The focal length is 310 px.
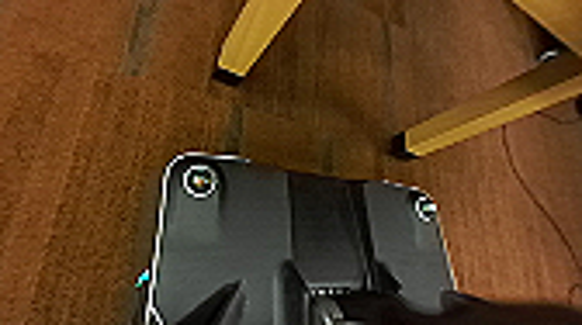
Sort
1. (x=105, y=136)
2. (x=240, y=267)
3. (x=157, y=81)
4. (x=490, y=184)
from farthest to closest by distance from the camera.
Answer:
(x=490, y=184) → (x=157, y=81) → (x=105, y=136) → (x=240, y=267)

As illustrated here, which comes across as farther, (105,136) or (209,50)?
(209,50)

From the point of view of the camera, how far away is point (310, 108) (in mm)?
1064

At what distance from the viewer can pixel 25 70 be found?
710mm

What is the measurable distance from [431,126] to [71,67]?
104.0 cm

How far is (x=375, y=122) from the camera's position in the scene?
1.201m

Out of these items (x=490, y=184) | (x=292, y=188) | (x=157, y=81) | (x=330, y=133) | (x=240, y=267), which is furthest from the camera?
(x=490, y=184)

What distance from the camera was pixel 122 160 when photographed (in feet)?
2.431

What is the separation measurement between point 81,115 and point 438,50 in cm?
154.9

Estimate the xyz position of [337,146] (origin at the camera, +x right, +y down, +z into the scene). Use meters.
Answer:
(0.160, -0.054, 1.078)

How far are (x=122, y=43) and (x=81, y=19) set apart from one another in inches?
4.22

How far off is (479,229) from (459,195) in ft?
0.564

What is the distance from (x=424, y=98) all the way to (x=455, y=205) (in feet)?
1.579

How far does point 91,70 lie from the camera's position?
76.9 cm

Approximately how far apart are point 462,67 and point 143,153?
158.6 cm

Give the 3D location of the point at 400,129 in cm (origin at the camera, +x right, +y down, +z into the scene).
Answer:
(43.6, -13.2, 125.9)

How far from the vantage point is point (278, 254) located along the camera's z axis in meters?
0.550

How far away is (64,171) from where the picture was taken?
0.686 meters

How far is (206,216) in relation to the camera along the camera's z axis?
0.515m

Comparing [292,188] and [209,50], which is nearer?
[292,188]

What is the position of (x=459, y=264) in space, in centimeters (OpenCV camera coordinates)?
(64.7, 39.4, 121.1)

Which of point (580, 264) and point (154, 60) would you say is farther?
point (580, 264)

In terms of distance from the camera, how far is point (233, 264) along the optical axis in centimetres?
51.2
